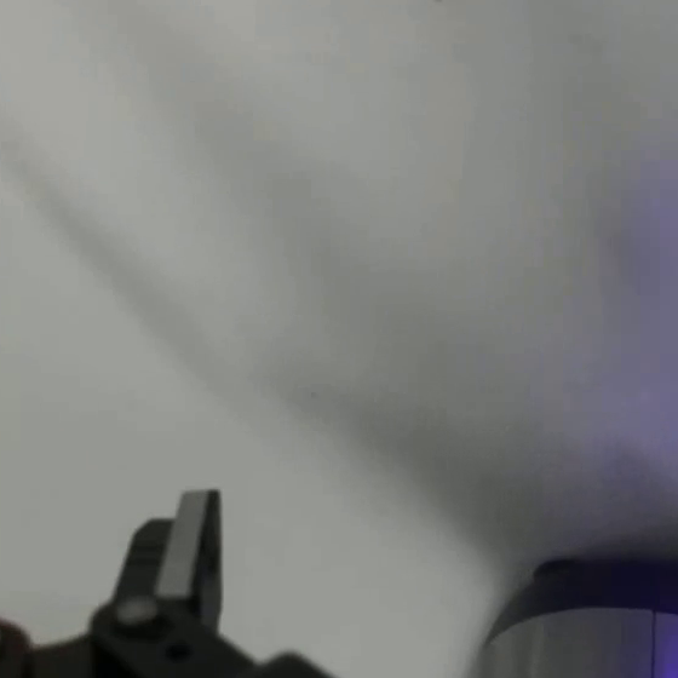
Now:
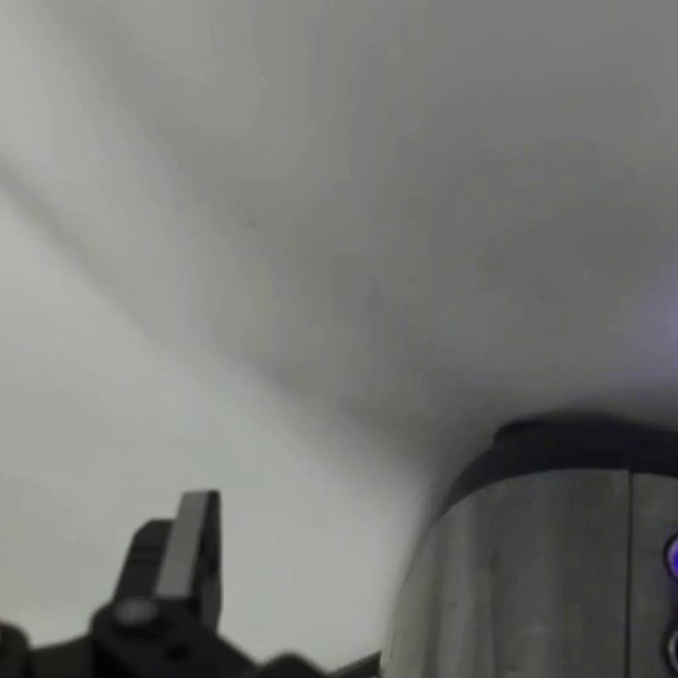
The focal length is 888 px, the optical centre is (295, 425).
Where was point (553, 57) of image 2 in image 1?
[559, 267]
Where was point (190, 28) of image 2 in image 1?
[264, 245]
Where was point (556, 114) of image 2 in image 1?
[565, 309]
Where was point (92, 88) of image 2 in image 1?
[184, 288]
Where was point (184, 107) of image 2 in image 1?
[258, 302]
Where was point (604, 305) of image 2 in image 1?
[622, 461]
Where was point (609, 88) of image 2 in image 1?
[607, 291]
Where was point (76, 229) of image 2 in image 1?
[167, 394]
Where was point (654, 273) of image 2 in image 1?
[663, 435]
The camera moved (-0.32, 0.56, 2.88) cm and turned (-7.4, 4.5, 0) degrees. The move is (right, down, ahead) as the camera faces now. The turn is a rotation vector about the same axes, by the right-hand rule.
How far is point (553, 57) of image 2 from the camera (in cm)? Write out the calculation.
Same point in image 1: (559, 267)
Lens distortion: small
Without the rotation = (559, 267) rotated by (7.4, -4.5, 0) degrees = (492, 150)
Parallax in y = 150 − 57 = 93 px
Pixels from centre = 150 − 425 = -275 px
Depth = (focal length × move down − pixels from centre × move ahead) / parallax = (888 × 0.56 − (-275) × 2.88) / 93 = (497.28 − (-792)) / 93 = 1289.28 / 93 = 13.9 cm
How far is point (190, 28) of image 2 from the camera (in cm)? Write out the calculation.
Same point in image 1: (264, 245)
Lens distortion: small
Without the rotation = (264, 245) rotated by (7.4, -4.5, 0) degrees = (191, 120)
Parallax in y = 120 − 28 = 92 px
Pixels from centre = 120 − 425 = -305 px
Depth = (focal length × move down − pixels from centre × move ahead) / parallax = (888 × 0.56 − (-305) × 2.88) / 92 = (497.28 − (-878.4)) / 92 = 1375.68 / 92 = 15.0 cm
